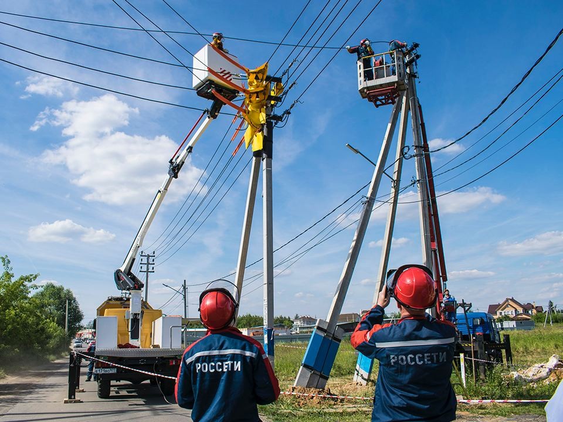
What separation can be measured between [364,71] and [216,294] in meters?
12.3

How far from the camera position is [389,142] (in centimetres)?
1336

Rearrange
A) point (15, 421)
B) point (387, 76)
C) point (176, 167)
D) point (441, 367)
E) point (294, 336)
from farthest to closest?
point (294, 336) > point (176, 167) > point (387, 76) > point (15, 421) > point (441, 367)

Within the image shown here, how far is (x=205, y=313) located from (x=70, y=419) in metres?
7.52

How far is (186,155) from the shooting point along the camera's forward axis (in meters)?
18.3

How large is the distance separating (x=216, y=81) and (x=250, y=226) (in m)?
4.78

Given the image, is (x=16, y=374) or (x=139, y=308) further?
(x=16, y=374)

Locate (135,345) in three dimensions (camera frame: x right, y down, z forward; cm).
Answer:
(-446, 410, 1463)

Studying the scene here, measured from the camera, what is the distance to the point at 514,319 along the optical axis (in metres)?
78.6

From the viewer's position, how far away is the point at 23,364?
28516 millimetres

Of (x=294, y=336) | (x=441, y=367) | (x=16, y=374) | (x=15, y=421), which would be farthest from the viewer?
(x=294, y=336)

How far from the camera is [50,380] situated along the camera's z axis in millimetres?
19062

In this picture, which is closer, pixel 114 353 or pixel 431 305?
pixel 431 305

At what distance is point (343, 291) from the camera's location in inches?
477

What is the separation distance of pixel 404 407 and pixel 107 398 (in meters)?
11.1

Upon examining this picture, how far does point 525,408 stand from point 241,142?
34.9 feet

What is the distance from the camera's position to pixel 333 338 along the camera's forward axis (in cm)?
1184

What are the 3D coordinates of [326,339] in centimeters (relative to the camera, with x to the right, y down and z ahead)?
(111, 314, 1177)

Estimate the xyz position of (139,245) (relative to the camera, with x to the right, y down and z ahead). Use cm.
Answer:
(-529, 128, 1788)

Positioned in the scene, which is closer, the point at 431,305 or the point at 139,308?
the point at 431,305

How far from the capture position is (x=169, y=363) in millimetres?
12016

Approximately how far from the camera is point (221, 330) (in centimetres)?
330

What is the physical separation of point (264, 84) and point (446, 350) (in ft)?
42.1
